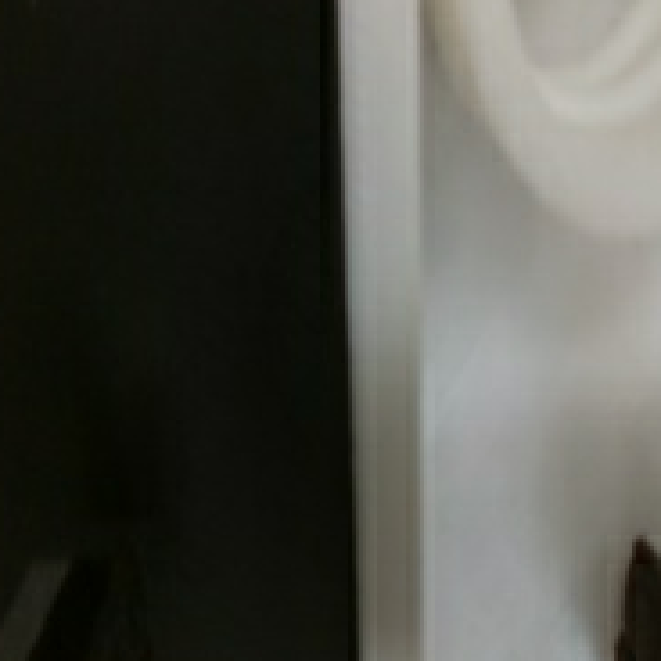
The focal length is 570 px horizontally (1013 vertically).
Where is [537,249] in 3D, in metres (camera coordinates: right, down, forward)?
(0.028, -0.006, 0.075)

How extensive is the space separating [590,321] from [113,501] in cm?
7.0

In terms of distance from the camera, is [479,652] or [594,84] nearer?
[594,84]

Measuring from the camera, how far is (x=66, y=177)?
0.08 m

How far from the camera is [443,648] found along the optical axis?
0.287ft

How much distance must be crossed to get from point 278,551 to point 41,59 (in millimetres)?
50

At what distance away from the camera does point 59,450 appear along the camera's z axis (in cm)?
8.5

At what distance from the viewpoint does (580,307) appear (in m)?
0.08

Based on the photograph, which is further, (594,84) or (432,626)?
(432,626)

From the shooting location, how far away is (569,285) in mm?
76

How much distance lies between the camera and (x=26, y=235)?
0.260 feet

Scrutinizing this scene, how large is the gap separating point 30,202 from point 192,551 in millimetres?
36

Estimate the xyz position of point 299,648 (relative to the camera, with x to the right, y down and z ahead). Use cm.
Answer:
(-0.5, 2.8, 9.0)

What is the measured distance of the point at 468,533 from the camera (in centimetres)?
8.3

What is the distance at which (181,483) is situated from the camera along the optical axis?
3.36 inches

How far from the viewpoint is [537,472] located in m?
0.08

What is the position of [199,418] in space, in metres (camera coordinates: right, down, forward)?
(-0.019, 0.007, 0.083)

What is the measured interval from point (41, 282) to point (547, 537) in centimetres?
7.5

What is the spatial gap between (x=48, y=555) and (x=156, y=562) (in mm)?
16

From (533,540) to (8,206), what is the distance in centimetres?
7.8
